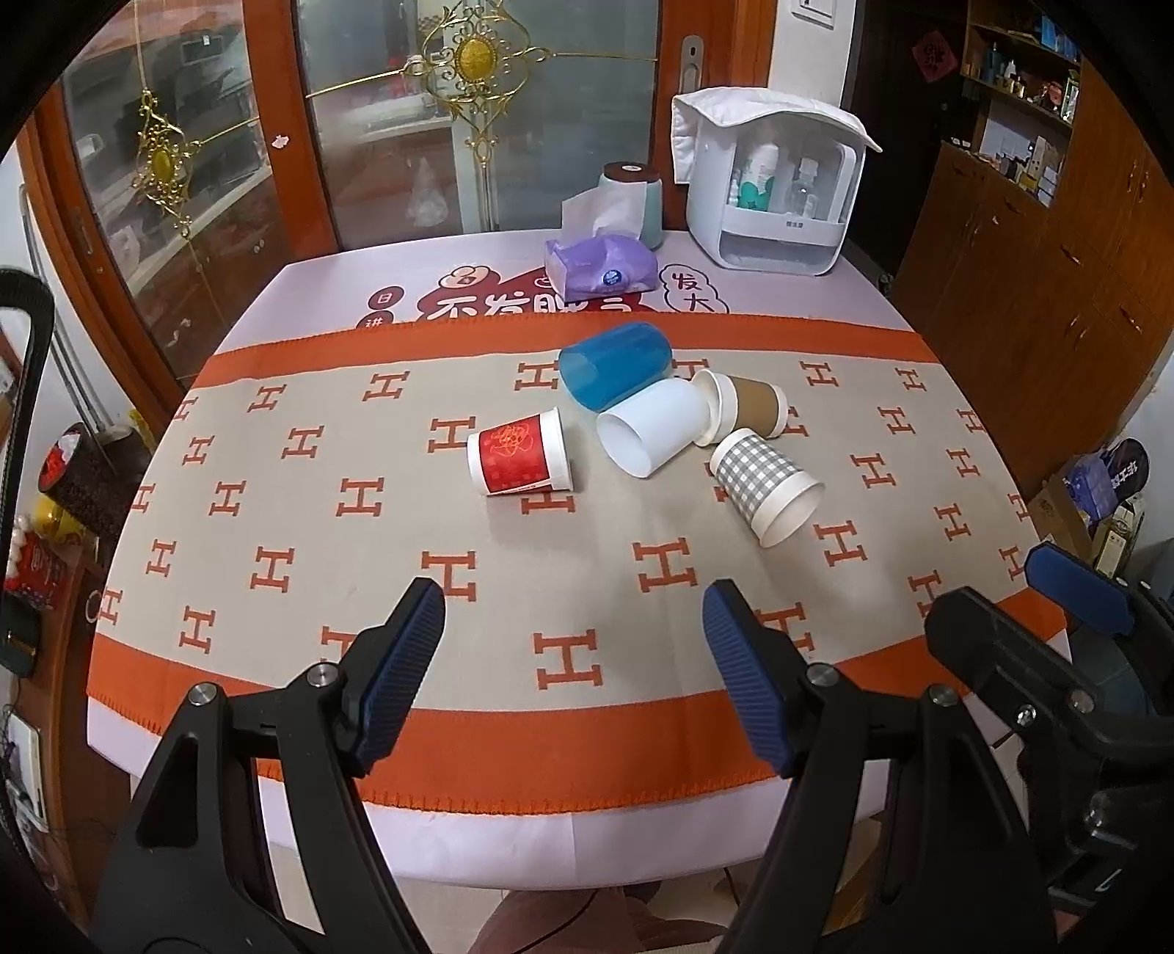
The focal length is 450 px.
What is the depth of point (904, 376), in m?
0.534
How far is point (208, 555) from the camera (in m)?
0.349
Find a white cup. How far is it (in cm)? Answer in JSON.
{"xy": [654, 437], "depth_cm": 38.6}
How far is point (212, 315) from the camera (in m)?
0.970
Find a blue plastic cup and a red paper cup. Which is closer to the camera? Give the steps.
Blue plastic cup: pixel (615, 364), depth ≈ 43.6 cm
Red paper cup: pixel (522, 461), depth ≈ 36.3 cm
Depths: 36.3 < 43.6
Answer: red paper cup
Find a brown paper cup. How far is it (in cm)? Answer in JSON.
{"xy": [743, 406], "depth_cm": 39.7}
